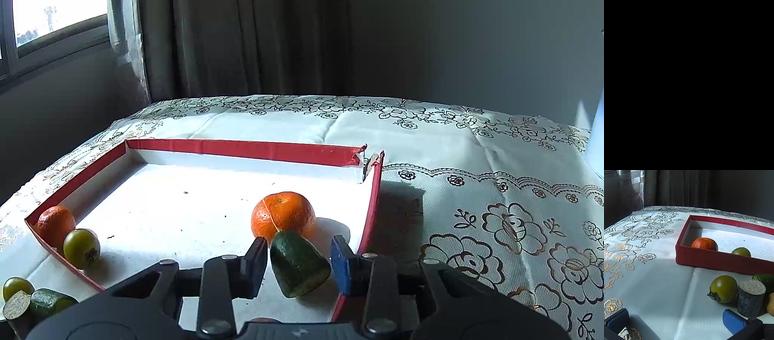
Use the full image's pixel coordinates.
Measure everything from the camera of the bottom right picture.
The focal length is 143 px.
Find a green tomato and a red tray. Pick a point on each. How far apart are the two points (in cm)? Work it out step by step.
Green tomato: at (723, 285), depth ≈ 15.0 cm
Red tray: at (737, 263), depth ≈ 20.0 cm
Offset across the image ≈ 4.9 cm
Depth offset = 20.0 − 15.0 = 5.0 cm
Total distance = √(offset across the image² + depth offset²) = √(4.9² + 5.0²) = 7.0 cm
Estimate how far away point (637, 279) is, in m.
0.20
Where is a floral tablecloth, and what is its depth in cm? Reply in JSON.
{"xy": [607, 269], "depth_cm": 21.5}
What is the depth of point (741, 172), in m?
0.88
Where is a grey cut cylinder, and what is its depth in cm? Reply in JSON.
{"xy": [751, 298], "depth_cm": 13.6}
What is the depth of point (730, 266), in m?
0.21
